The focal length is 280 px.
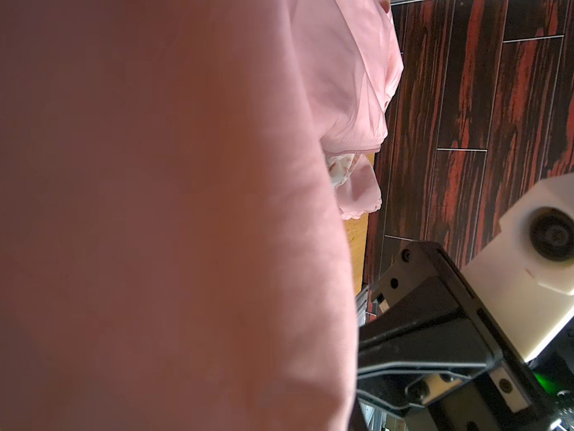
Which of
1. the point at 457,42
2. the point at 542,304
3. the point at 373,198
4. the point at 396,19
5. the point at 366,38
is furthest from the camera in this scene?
the point at 396,19

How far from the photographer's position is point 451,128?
0.643 m

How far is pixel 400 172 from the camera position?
0.717m

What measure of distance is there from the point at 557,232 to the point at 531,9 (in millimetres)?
755

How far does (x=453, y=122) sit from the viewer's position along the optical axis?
0.641 metres

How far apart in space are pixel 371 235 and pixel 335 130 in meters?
0.590

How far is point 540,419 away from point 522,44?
29.70 inches

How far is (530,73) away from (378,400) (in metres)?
0.753

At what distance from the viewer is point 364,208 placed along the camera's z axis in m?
0.498

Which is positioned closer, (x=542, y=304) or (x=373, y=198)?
(x=542, y=304)

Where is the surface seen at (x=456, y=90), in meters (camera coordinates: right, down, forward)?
(0.412, -0.283, 0.635)

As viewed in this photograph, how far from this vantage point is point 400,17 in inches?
27.51

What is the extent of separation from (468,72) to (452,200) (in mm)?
284

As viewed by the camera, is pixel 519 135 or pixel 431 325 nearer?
pixel 431 325

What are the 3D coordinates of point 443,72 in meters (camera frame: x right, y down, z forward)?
(0.387, -0.326, 0.648)

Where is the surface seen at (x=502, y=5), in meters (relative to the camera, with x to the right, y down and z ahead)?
(0.485, -0.441, 0.579)

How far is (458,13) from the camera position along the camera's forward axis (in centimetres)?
62.7

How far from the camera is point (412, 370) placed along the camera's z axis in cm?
11.1

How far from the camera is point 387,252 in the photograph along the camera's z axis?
0.750 m

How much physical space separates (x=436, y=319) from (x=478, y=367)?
23mm

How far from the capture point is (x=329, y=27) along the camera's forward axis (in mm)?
203

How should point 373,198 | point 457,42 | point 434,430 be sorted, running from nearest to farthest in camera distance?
point 434,430
point 373,198
point 457,42

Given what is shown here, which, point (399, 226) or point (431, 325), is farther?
point (399, 226)
